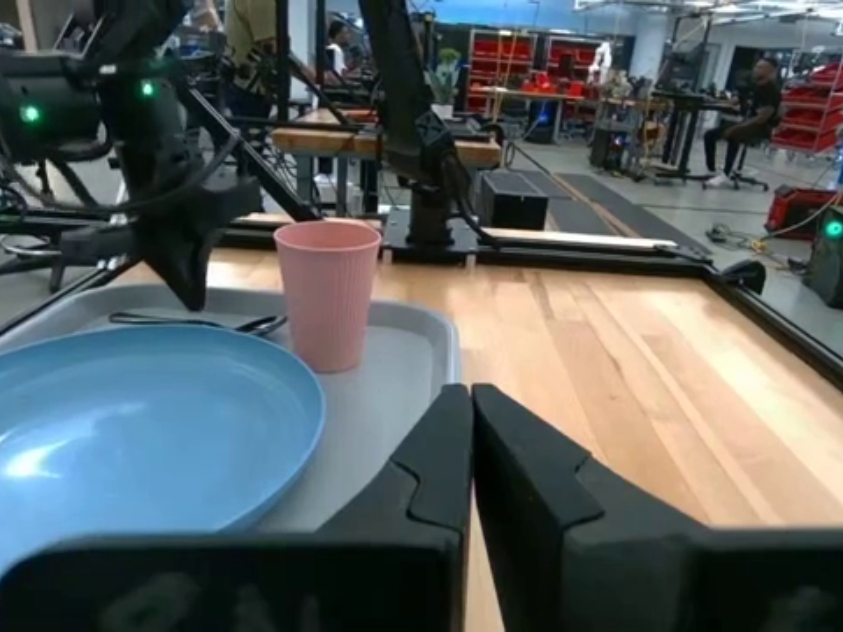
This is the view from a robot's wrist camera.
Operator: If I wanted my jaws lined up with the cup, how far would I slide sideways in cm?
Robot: 9.4 centimeters to the left
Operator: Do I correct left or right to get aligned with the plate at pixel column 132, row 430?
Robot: left
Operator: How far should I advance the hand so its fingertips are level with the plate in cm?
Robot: 21.6 centimeters
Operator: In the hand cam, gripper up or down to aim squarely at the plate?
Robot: down
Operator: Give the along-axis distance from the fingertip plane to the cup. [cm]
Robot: 30.9 centimeters
